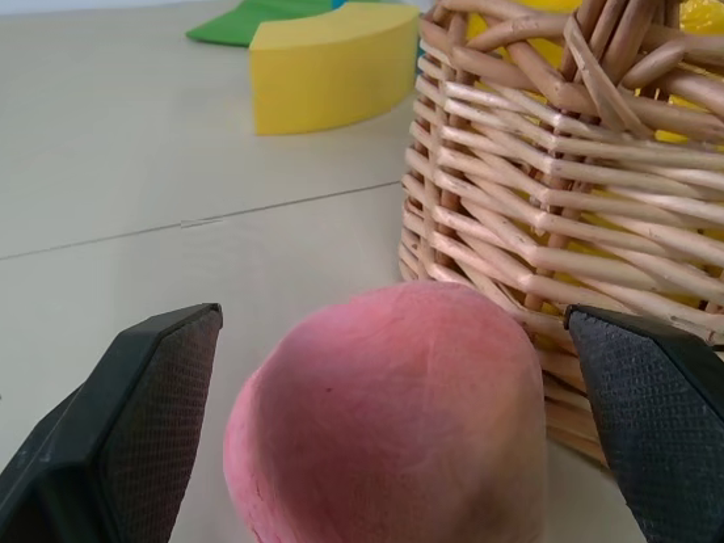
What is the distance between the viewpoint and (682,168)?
0.094 metres

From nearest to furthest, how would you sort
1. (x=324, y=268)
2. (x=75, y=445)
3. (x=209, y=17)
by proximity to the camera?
(x=75, y=445), (x=324, y=268), (x=209, y=17)

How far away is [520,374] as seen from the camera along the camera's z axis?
0.308ft

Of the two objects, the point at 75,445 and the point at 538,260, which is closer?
the point at 75,445

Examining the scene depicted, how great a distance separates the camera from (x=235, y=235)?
0.741 ft

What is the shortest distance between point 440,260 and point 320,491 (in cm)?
8.4

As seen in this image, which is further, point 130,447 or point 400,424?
point 400,424

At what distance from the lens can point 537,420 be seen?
0.092m

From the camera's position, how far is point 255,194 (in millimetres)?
254

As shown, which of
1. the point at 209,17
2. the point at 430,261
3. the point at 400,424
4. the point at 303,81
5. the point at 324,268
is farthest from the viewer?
the point at 209,17

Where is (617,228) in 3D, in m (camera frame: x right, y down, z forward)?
(0.053, -0.009, 0.108)

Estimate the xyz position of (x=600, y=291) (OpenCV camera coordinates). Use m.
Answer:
(0.052, 0.005, 0.114)

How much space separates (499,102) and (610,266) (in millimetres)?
43

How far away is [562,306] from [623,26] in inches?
2.34

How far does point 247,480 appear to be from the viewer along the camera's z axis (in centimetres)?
9.8

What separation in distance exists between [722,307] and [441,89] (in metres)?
0.084

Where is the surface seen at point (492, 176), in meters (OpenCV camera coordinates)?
(0.031, -0.023, 0.126)

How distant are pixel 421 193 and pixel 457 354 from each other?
8.1cm

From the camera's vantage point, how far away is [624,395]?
82mm

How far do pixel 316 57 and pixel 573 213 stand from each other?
0.213m

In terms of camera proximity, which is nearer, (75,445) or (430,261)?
(75,445)

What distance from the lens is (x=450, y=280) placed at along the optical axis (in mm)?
151

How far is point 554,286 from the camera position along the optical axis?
11.9 cm
